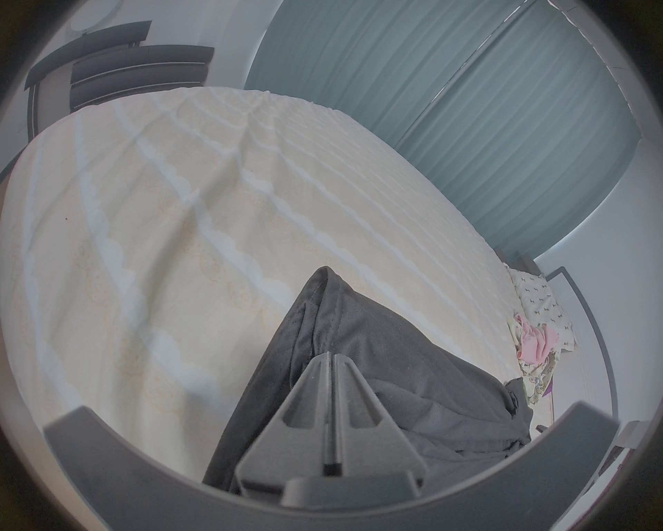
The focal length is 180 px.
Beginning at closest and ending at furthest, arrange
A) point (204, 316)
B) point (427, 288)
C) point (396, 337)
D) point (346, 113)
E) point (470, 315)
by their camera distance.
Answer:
point (204, 316) < point (396, 337) < point (427, 288) < point (470, 315) < point (346, 113)

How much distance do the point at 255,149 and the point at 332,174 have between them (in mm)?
126

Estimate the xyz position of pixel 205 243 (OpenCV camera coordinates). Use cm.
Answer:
(-9.2, -1.6, 11.5)

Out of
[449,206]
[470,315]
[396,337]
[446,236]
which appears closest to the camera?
[396,337]

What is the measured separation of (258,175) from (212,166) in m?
0.053

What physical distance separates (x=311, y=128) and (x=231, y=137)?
0.926 ft

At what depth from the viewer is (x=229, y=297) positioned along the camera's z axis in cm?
10.7

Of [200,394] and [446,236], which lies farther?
[446,236]

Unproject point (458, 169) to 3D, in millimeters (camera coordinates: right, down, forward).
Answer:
(999, -754, 1119)

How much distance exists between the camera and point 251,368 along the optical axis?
0.295 ft

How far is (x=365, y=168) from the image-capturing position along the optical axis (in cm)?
39.2

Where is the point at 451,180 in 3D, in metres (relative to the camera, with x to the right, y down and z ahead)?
(0.969, -0.684, 1.188)

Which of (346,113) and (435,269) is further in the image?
(346,113)

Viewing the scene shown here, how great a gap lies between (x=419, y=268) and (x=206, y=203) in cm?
27.4

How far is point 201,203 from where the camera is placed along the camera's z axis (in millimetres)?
120

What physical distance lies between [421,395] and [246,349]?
152 millimetres

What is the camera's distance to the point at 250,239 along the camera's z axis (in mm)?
139

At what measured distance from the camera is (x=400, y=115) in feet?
3.513

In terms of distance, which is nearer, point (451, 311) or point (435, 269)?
point (451, 311)

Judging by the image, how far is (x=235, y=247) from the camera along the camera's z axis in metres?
0.128

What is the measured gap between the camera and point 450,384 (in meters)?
0.149

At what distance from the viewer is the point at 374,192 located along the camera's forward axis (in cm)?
32.7

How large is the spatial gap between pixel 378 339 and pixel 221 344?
0.373 feet
